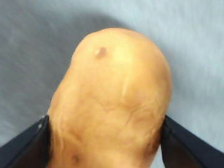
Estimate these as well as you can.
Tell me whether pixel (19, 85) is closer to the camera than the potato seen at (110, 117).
No.

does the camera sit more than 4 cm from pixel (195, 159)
Yes.

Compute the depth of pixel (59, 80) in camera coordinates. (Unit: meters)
Approximately 0.185 m.

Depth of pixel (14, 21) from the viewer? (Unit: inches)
About 7.4 in from the camera.

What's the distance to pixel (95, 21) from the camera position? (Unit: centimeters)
Approximately 18.1 cm.

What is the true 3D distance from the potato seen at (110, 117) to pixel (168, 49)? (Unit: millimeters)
It's about 82 mm.

